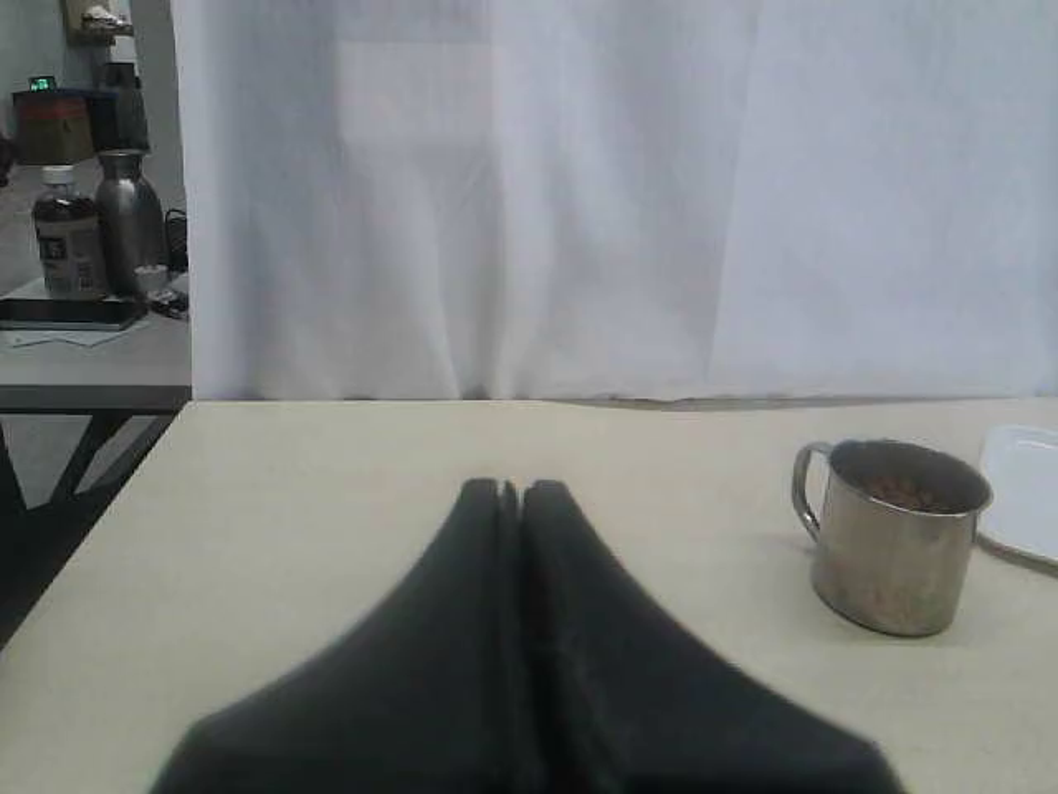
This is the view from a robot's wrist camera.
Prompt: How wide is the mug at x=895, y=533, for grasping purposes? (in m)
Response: approx. 0.101 m

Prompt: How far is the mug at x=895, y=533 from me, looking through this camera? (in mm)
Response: approx. 420 mm

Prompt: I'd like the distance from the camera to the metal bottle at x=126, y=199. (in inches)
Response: approx. 38.1 in

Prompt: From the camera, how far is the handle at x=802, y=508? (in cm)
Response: approx. 50.6 cm

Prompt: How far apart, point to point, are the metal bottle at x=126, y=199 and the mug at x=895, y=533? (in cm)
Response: approx. 90.0 cm

